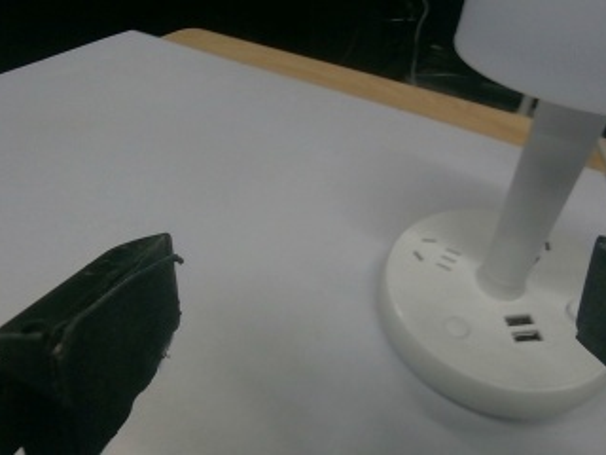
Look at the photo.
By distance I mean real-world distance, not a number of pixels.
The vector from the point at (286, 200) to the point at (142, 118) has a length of 17.9 cm.
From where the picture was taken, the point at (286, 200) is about 29.7 cm away.
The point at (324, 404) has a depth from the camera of 19.0 cm.
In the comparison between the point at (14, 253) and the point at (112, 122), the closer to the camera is the point at (14, 253).
